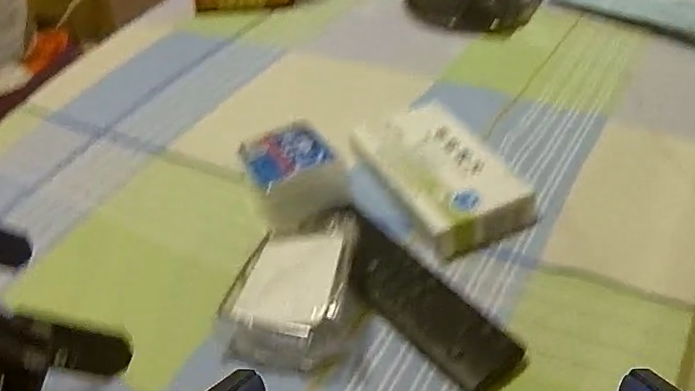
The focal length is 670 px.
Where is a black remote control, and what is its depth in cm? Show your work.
Pixel: (449, 331)
Edge pixels: (401, 333), (444, 281)
Apparent size = sqrt((444 - 401)^2 + (333 - 281)^2) = 67 px
Physical size ≈ 3.6 cm
Distance = focal length * physical size / apparent size = 670 * 3.6 / 67 = 36.0 cm
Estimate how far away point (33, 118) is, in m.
0.512
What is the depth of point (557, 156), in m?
0.465
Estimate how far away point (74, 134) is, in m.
0.490
